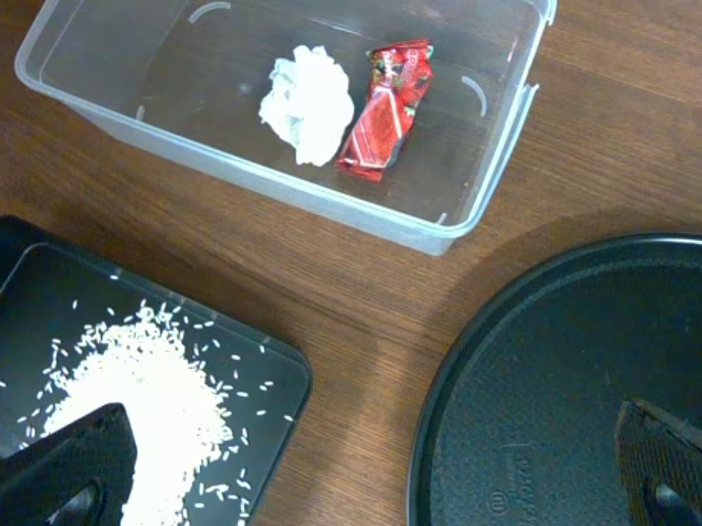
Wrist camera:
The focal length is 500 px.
Is the shallow black tray at pixel (x=687, y=322) on the left or right of the gripper as seen in the photo?
Right, that's it.

right of the claw: the tissue at pixel (x=307, y=104)? Yes or no?
No.

How far the fingers are from the red wrapper at pixel (x=402, y=75)?
Approximately 33.3 centimeters.

Can you tell how far the shallow black tray at pixel (x=687, y=322) is from the camera?
35.2 centimeters.

What is the projected distance from the fingertips to the tissue at pixel (x=307, y=104) along the approach direction?
30.9 centimeters along the approach axis.

